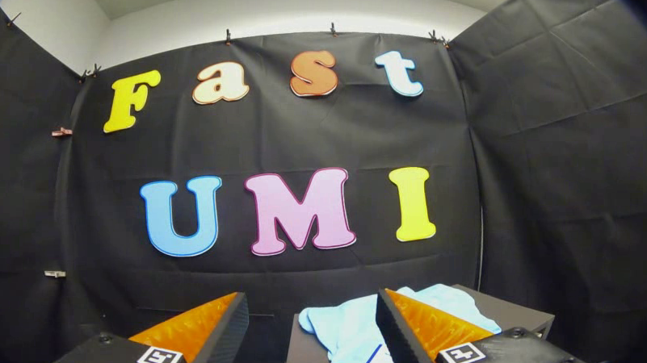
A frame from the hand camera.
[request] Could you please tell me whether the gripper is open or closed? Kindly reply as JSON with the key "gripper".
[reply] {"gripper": "open"}
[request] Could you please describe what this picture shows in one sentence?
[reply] A gripper with orange-and-black fingers is in front of a light blue cloth item on a dark surface, with a black fabric backdrop behind it bearing colourful letters that spell "Fast UMI".
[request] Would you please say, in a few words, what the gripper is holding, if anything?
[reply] It isn't holding anything.
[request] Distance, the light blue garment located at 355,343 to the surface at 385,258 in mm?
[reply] Best guess: 537 millimetres.
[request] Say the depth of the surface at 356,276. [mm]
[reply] Somewhere near 813 millimetres.
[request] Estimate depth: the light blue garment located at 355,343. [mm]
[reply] 322 millimetres.
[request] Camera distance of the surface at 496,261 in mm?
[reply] The surface at 496,261 sits about 794 millimetres away.
